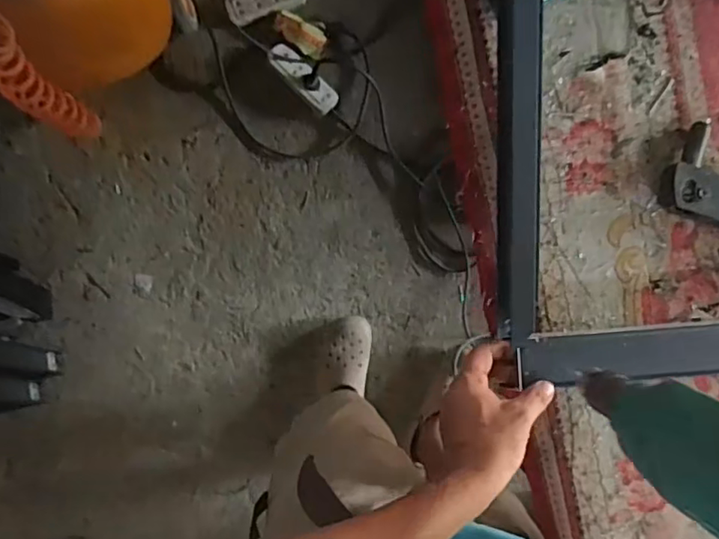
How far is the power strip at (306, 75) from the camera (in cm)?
117.5
